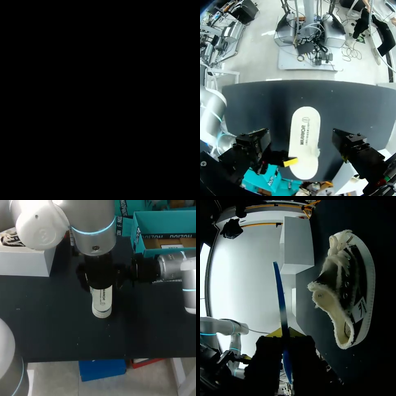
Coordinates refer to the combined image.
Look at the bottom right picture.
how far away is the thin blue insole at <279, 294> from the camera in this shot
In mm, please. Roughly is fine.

101 mm, roughly.

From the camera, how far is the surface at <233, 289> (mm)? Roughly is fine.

Maybe 1242 mm.

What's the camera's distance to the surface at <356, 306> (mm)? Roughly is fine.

The depth is 112 mm.

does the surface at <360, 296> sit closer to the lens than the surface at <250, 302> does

Yes.

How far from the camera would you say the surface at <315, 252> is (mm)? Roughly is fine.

Depth: 348 mm.

